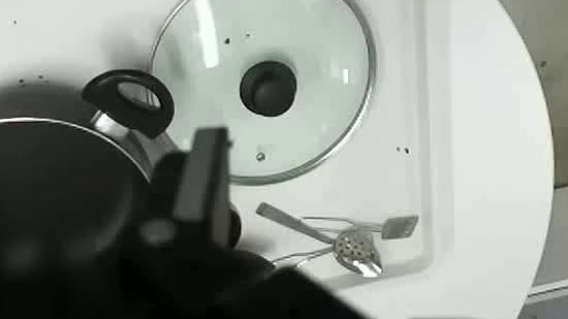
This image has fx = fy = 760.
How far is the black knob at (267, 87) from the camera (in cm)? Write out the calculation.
Real span ≈ 5.8 cm
Edges: (267, 61), (267, 116)
Span in pixels = 116 - 61 = 55 px
Distance = focal length × real span / span in pixels = 760 × 5.8 / 55 = 80.1 cm
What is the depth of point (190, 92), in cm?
79.3
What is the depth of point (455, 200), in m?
0.910
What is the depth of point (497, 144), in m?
0.893
